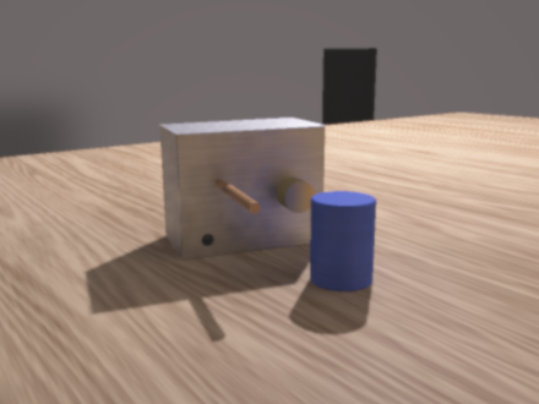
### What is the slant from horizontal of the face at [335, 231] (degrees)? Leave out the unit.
90

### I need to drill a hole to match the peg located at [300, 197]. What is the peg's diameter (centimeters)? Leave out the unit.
1.7

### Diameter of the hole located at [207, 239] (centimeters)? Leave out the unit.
0.7

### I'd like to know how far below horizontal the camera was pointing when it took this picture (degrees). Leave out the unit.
14

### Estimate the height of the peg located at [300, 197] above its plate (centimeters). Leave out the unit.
1.3

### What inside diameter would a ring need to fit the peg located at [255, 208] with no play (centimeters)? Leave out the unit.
0.5

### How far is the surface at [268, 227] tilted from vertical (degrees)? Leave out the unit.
0

